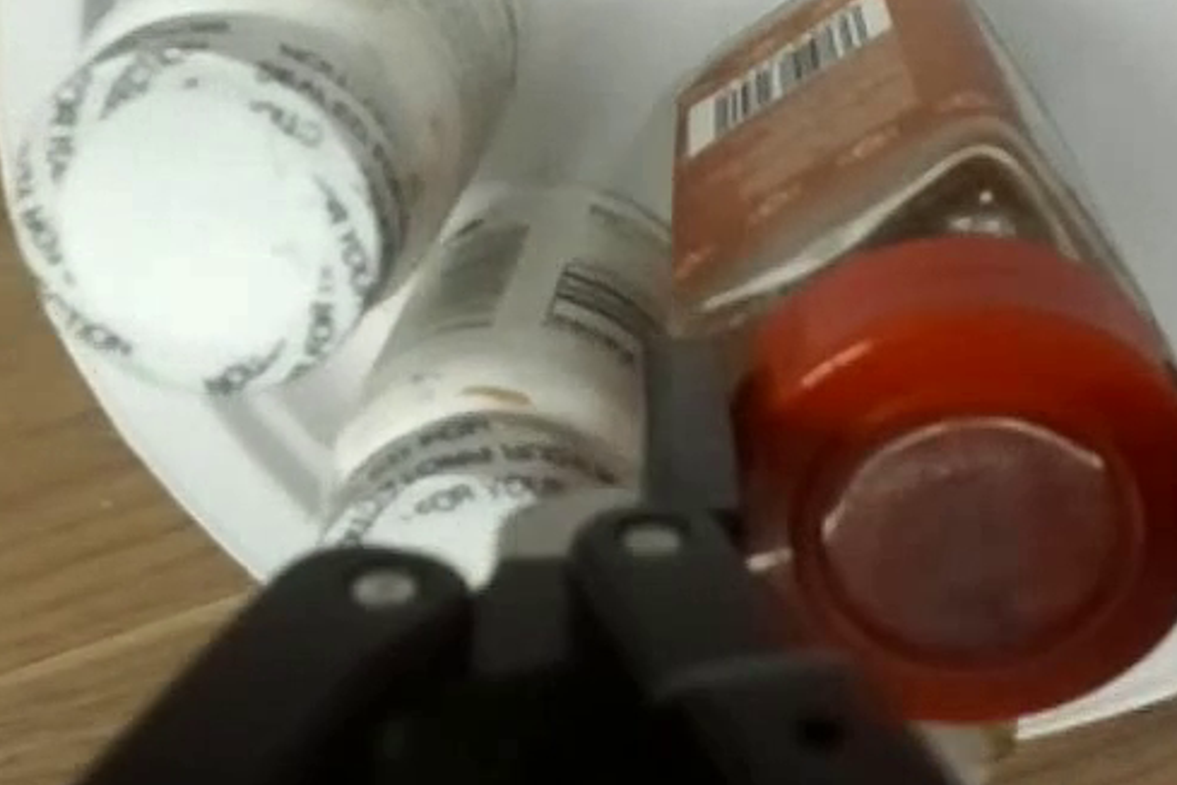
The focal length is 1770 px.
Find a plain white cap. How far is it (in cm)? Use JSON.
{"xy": [210, 208], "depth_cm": 18.3}
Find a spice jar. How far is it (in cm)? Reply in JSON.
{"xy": [980, 497], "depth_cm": 14.8}
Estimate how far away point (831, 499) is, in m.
0.149
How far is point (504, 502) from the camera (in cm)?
19.3
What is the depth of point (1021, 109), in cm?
18.2
